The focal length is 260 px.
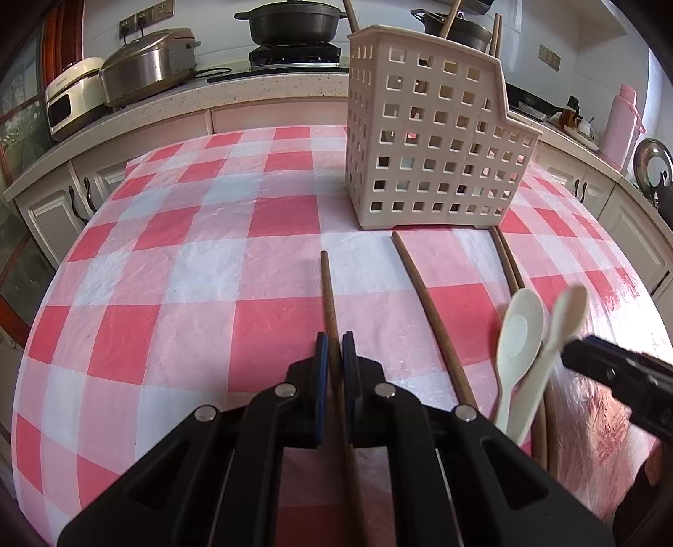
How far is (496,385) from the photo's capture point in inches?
4.70

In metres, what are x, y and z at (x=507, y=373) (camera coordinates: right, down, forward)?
(0.101, 0.057, 0.121)

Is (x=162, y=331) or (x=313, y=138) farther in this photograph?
(x=313, y=138)

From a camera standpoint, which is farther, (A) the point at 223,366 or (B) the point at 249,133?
(B) the point at 249,133

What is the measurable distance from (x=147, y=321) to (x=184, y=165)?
0.836 feet

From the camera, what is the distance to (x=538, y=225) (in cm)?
23.5

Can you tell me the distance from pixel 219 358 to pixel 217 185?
199 millimetres

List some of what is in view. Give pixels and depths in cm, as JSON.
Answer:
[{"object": "table", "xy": [168, 269], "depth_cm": 16.6}, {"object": "basket", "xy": [429, 139], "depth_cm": 14.5}, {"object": "brown chopstick", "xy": [329, 295], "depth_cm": 15.7}]

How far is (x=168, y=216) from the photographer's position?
0.694 ft

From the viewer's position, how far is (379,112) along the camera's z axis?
0.422ft

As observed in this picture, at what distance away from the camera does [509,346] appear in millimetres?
129

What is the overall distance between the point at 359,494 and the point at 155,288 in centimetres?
18.0

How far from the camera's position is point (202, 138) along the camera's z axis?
370 millimetres

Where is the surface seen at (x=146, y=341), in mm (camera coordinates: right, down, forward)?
(-119, 41, 127)

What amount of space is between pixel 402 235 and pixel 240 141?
305 millimetres

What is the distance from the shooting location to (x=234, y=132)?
1.238 ft

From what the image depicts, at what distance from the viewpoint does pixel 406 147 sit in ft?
0.49

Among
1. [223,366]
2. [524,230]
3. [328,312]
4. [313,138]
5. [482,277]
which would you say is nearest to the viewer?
[223,366]
